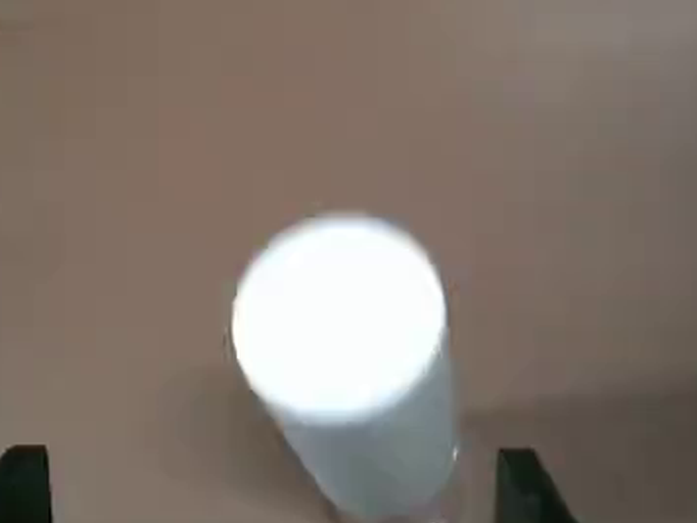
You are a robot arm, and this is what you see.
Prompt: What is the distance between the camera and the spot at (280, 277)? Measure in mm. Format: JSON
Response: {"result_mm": 215}

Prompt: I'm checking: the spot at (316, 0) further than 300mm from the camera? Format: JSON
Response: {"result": true}

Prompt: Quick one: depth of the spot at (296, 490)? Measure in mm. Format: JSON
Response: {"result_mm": 364}

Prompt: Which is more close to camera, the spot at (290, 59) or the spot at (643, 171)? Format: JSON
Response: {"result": "spot at (643, 171)"}

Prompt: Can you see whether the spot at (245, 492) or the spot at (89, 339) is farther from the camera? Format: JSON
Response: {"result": "spot at (89, 339)"}

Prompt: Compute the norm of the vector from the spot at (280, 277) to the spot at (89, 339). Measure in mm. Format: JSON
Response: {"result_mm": 248}

